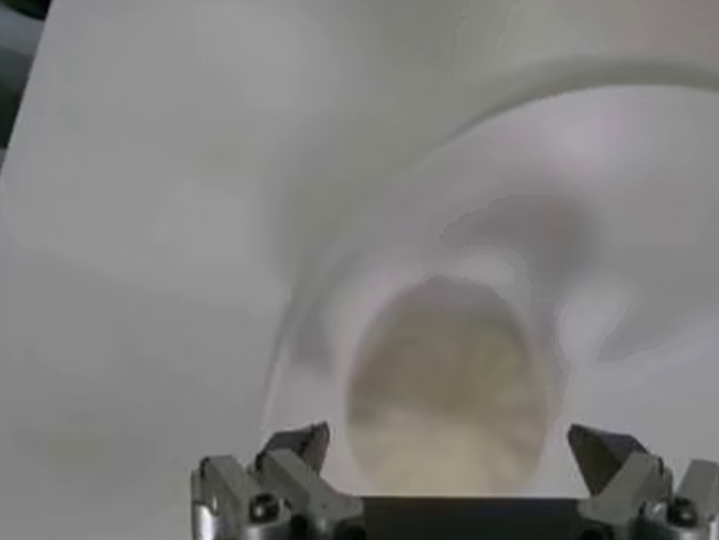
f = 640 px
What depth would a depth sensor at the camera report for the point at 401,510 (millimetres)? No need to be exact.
About 162 millimeters

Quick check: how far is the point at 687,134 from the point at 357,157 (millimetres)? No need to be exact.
About 142 millimeters

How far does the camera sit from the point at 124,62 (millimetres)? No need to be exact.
About 301 millimeters

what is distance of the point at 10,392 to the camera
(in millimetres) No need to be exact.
About 288 millimeters

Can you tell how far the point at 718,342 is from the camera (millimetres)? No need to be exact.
About 264 millimeters

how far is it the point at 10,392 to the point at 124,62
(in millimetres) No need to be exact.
About 153 millimeters

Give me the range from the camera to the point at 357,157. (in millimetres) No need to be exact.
About 289 millimeters

